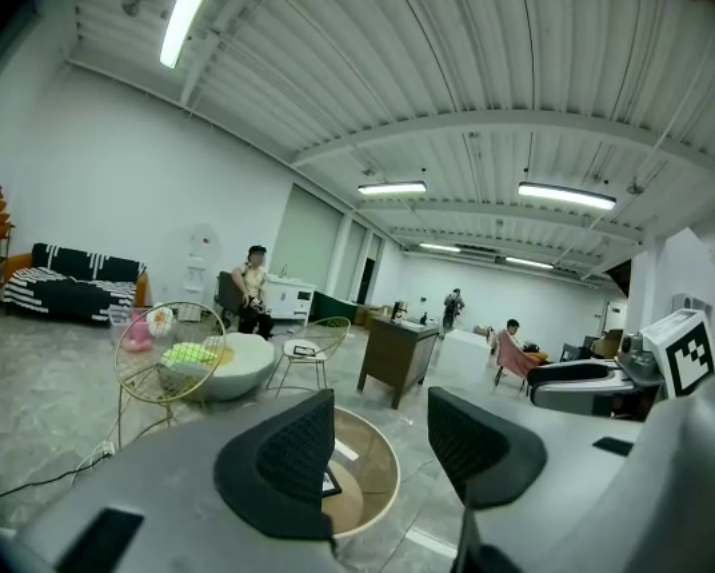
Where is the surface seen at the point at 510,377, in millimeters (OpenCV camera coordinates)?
(2771, 1666, 2889)

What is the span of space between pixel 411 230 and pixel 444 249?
3.209 ft

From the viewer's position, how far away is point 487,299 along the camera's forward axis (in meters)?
4.469

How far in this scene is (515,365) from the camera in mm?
2283

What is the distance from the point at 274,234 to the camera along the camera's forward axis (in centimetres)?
327.3

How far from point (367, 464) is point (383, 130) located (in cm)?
274.5

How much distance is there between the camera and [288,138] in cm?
255.9

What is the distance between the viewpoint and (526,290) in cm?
399.3

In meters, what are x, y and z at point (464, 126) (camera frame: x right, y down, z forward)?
(0.918, -1.448, 1.382)

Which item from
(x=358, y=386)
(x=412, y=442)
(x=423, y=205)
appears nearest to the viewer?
(x=412, y=442)

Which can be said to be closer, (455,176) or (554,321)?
(455,176)

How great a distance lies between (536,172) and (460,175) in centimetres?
100.7

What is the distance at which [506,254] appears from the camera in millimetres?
4124

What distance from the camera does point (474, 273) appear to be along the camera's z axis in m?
4.682

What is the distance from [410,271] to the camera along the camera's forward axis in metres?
5.510

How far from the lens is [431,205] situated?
3422 mm

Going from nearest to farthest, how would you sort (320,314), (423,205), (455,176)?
(455,176)
(423,205)
(320,314)

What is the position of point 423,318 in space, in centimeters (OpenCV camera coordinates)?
(73.7, 35.9, 215.8)

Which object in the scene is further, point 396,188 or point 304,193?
point 304,193

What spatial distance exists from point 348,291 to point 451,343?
9.578 feet

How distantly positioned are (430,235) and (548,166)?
3287 mm

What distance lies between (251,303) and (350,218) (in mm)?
3251

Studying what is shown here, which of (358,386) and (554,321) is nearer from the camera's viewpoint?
(358,386)
